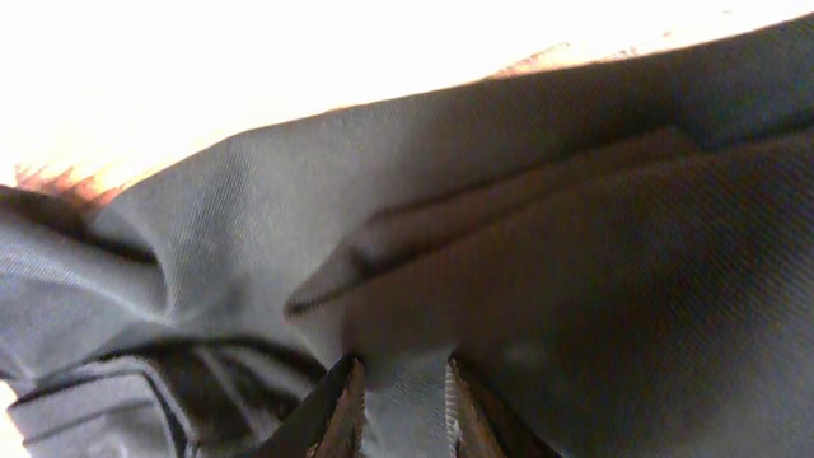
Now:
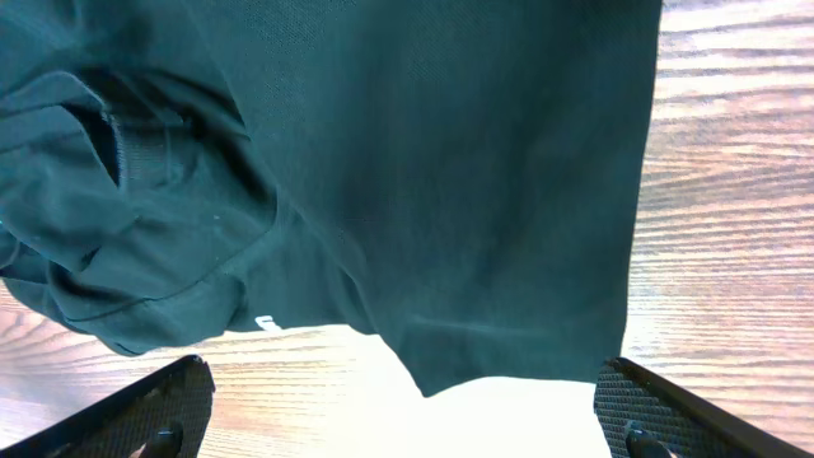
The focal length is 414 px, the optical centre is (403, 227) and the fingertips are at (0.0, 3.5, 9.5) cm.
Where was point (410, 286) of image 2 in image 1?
out of view
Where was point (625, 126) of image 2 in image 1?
out of view
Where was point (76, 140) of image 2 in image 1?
[149, 412]
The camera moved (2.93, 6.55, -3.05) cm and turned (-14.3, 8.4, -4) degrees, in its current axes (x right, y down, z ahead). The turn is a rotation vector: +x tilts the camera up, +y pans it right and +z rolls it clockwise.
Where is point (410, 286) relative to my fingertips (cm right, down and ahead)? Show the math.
In image 1: out of view, so can't triangulate
Estimated depth: about 18.4 cm
Right of the camera = (x - centre x) * depth / focal length = (410 - 403) * 18.4 / 414 = 0.3 cm
Down from the camera = (y - centre y) * depth / focal length = (286 - 227) * 18.4 / 414 = 2.6 cm
From the fingertips = (right, down, depth) - fingertips = (0.3, 2.6, 18.4) - (0.0, 3.5, 9.5) = (0.3, -0.9, 8.9) cm
If I closed now, would that point be between the fingertips? no
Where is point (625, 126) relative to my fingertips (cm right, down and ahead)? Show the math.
In image 1: out of view, so can't triangulate
Estimated depth: about 14.4 cm
Right of the camera = (x - centre x) * depth / focal length = (625 - 403) * 14.4 / 414 = 7.7 cm
Down from the camera = (y - centre y) * depth / focal length = (126 - 227) * 14.4 / 414 = -3.5 cm
From the fingertips = (right, down, depth) - fingertips = (7.7, -3.5, 14.4) - (0.0, 3.5, 9.5) = (7.7, -7.0, 4.9) cm
If I closed now, would that point be between the fingertips? no
